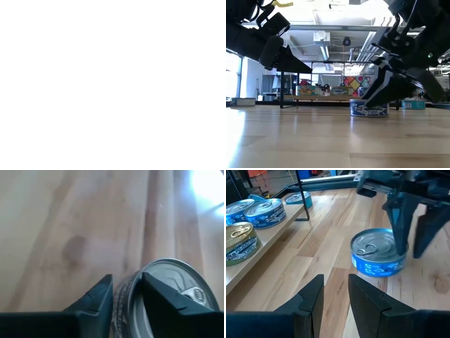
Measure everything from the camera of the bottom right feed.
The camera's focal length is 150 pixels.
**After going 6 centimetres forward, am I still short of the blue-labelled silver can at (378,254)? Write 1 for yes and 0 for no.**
1

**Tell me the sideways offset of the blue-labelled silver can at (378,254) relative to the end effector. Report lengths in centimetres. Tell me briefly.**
Looks like 6.7 centimetres right.

